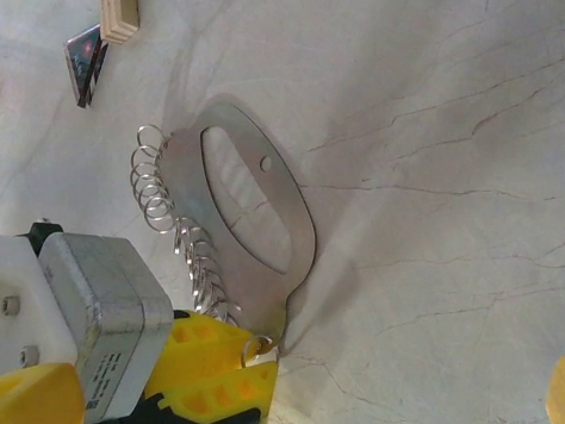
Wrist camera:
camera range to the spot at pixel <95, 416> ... 5.5 in.
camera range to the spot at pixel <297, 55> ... 9.3 in.
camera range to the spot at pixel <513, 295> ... 6.3 in.
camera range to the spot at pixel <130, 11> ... 13.2 in.
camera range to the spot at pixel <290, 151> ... 9.2 in.
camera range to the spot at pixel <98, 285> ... 4.9 in.
